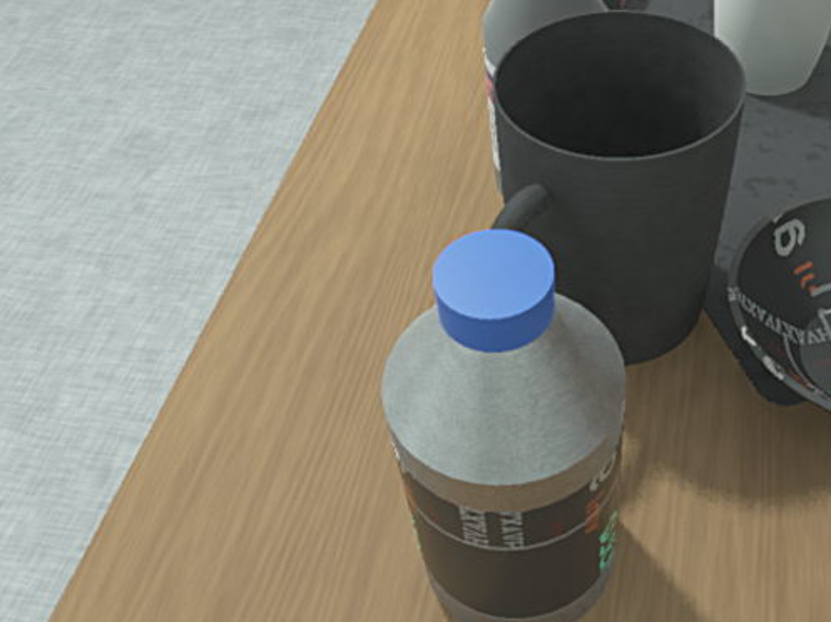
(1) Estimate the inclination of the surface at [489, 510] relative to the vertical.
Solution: 1 degree
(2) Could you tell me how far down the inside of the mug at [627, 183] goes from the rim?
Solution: 11 cm
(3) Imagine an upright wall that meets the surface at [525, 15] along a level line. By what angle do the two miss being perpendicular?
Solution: 60 degrees
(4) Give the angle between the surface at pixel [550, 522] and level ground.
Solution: 90 degrees
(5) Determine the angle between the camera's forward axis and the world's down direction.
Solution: 41 degrees
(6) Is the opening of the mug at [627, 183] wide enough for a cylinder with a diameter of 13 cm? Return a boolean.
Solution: false
